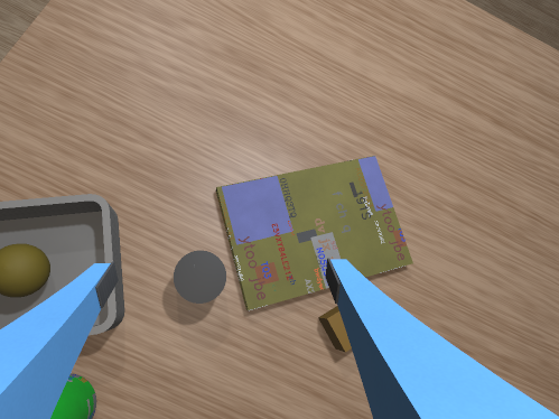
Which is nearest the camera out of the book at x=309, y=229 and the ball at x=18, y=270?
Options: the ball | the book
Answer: the ball
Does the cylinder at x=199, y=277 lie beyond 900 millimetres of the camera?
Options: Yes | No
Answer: No
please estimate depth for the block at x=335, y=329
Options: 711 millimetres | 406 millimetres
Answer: 406 millimetres
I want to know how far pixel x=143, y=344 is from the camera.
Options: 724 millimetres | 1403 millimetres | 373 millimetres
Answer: 373 millimetres
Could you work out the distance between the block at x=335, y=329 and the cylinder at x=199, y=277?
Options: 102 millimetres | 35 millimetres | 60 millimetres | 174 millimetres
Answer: 174 millimetres
